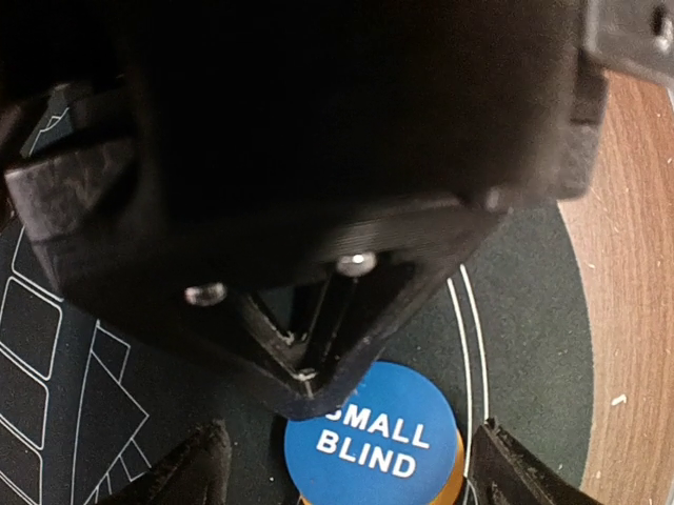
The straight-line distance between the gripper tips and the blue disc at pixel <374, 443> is 0.9 cm.
